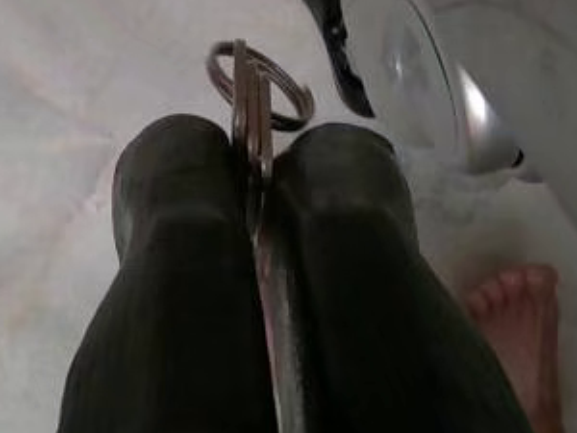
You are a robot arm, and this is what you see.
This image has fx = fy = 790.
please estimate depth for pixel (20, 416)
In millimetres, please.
around 803 millimetres
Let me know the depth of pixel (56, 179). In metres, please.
around 0.678 metres
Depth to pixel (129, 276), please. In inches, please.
around 2.7 inches
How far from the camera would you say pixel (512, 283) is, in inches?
around 26.0 inches
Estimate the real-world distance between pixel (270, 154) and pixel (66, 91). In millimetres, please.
around 590 millimetres
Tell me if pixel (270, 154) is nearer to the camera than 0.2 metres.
yes
